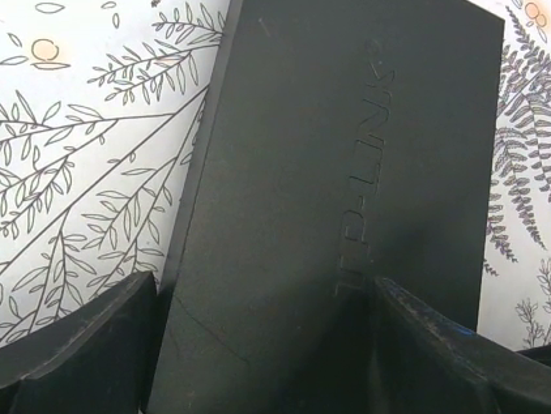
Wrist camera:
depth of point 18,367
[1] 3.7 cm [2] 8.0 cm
2
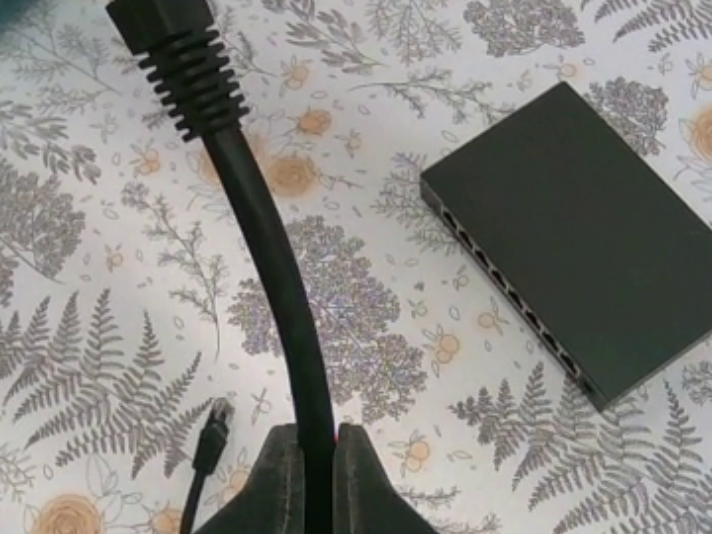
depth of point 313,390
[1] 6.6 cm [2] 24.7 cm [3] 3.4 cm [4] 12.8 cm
4
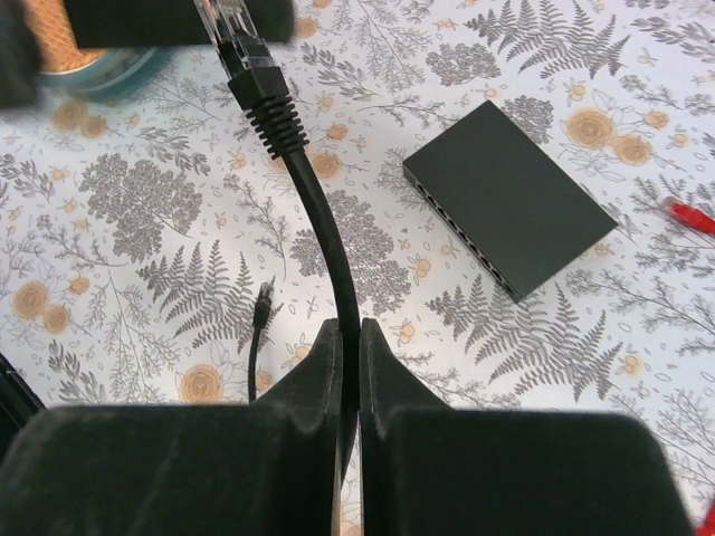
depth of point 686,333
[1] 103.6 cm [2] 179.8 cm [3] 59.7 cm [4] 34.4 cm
4
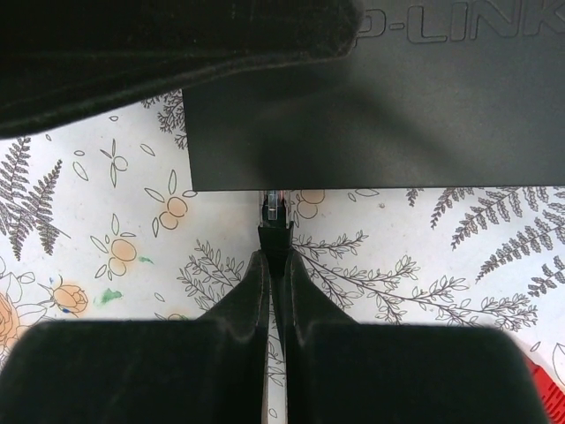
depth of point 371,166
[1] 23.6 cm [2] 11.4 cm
2
